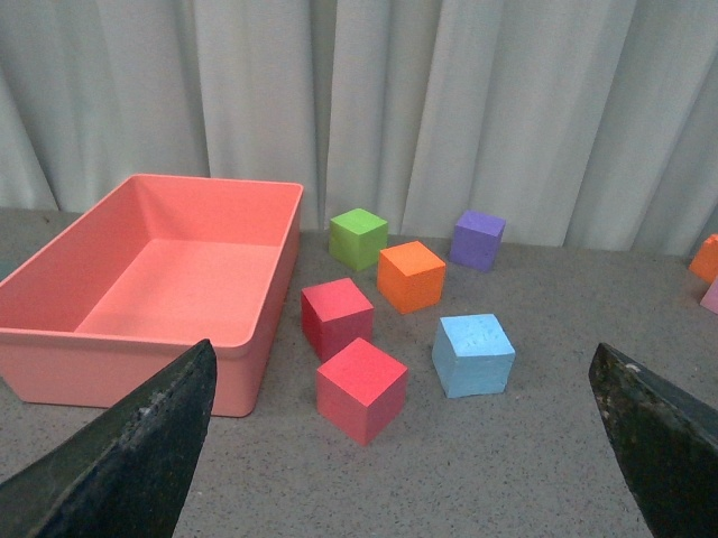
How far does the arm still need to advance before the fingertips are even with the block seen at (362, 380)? 21 cm
